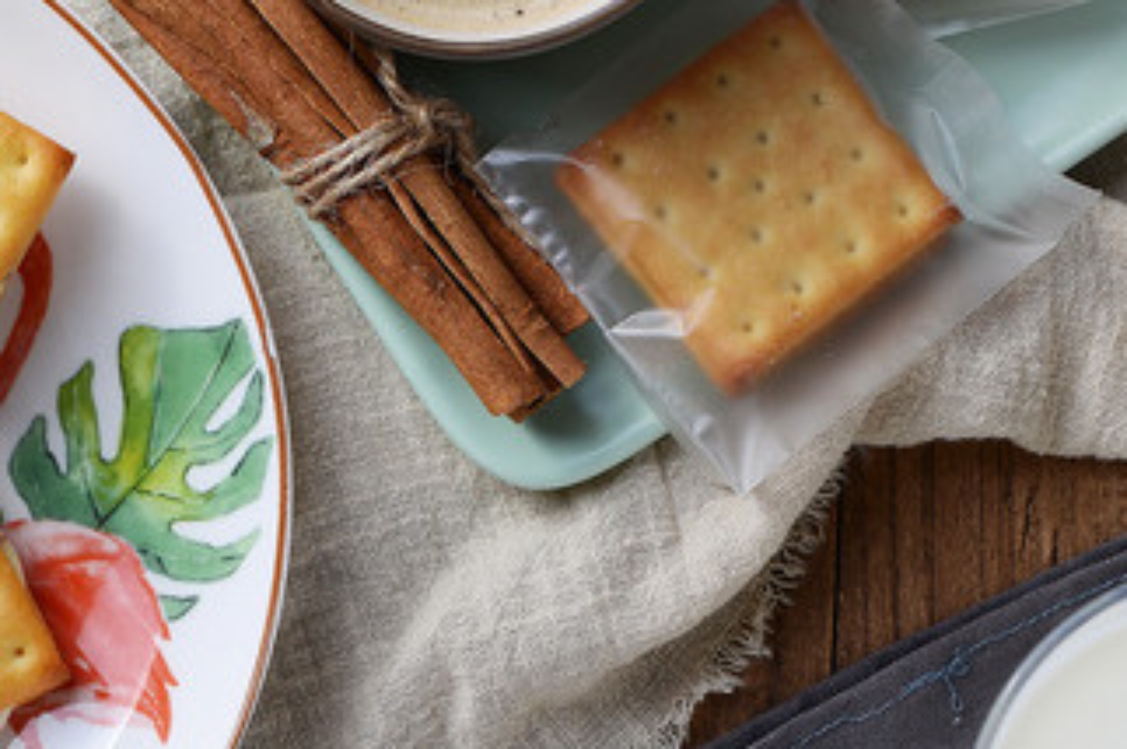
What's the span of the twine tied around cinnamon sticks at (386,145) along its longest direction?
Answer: approx. 3.1cm
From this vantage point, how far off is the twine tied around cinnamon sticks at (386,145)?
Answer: approx. 56.1cm
